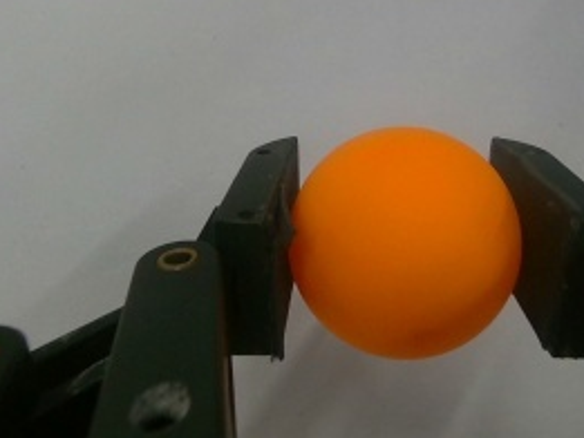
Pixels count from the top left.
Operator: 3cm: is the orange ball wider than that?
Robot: Yes
